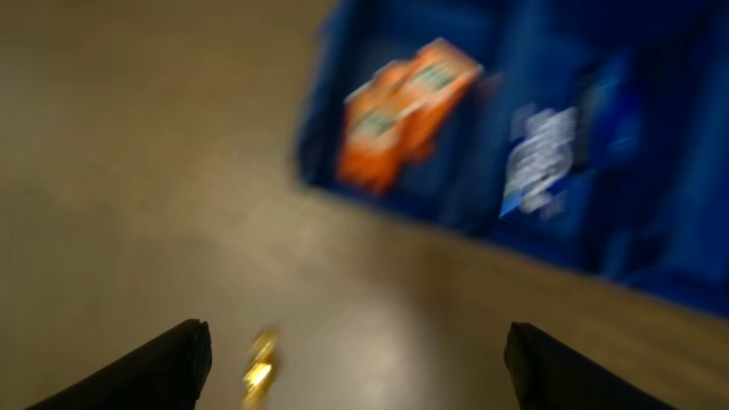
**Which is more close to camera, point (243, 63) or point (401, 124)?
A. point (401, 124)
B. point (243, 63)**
A

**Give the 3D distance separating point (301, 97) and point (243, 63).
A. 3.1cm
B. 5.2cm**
B

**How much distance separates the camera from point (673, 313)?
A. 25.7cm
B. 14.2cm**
A

